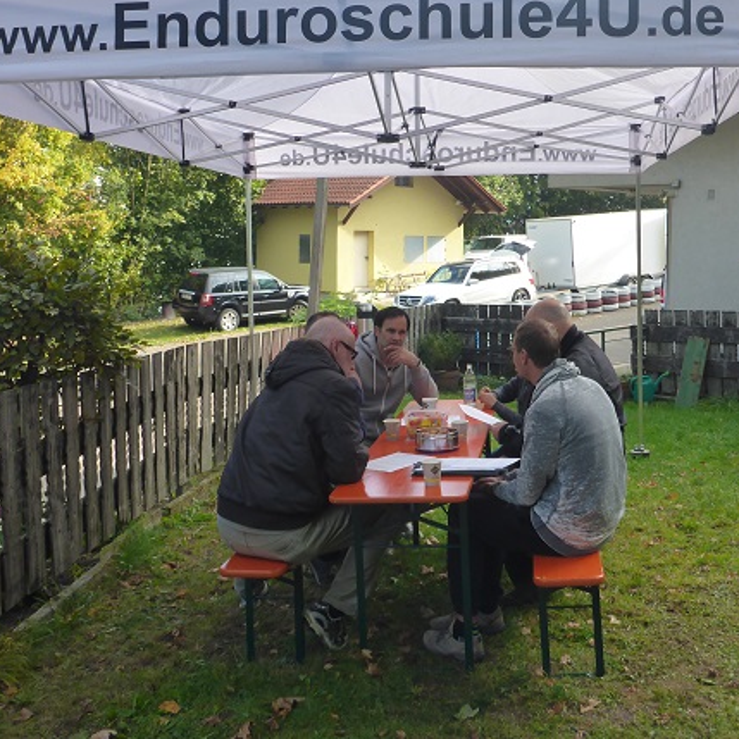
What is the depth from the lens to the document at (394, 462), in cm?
397.2
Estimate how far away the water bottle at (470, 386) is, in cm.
538.7
